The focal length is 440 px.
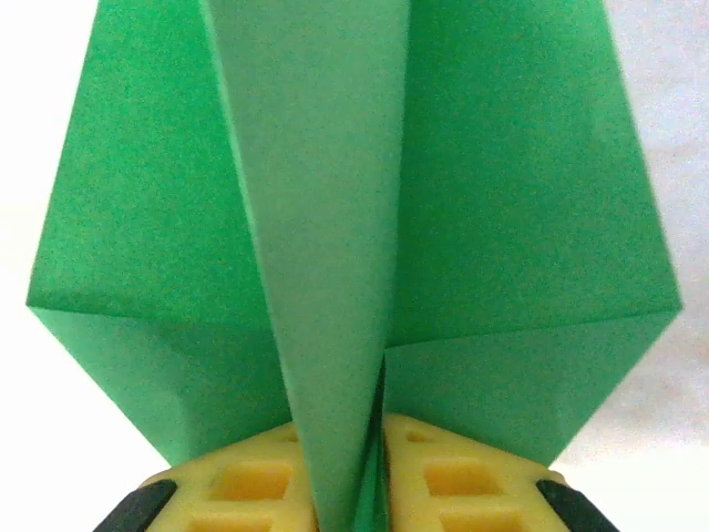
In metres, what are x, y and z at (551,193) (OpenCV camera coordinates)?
(0.032, -0.013, 0.071)

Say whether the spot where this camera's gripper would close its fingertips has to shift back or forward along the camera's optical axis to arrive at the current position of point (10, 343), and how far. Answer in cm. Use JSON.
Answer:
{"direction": "forward", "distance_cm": 2.7}

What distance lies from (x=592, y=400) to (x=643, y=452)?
0.078 feet

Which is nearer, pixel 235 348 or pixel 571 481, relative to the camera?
pixel 235 348

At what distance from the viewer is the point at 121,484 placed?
0.125 metres

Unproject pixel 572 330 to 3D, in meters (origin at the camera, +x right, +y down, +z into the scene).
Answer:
(0.035, 0.010, 0.070)

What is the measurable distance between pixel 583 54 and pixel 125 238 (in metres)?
0.081

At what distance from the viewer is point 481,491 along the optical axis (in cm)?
7.0

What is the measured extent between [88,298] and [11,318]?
0.232 feet

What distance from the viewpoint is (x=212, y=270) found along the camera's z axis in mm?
68

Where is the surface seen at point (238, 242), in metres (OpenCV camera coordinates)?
(-0.018, -0.004, 0.068)

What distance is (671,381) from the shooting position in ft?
0.279

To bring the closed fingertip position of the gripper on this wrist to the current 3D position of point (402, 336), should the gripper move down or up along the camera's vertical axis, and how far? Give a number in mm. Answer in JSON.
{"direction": "up", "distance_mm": 24}

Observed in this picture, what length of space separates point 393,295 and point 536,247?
0.025 metres

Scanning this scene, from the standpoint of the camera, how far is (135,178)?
7.0 centimetres

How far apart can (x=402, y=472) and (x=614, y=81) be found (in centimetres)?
7.4

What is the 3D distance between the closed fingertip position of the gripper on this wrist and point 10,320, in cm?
10.0

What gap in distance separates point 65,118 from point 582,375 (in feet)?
0.395

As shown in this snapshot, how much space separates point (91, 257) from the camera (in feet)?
0.228

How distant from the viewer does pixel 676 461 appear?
0.089m

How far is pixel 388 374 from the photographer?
0.076 m

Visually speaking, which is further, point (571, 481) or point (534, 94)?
point (571, 481)

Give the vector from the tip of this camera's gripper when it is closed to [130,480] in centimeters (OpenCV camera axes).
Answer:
(-6.5, 2.5, 3.0)

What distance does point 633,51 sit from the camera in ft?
0.239
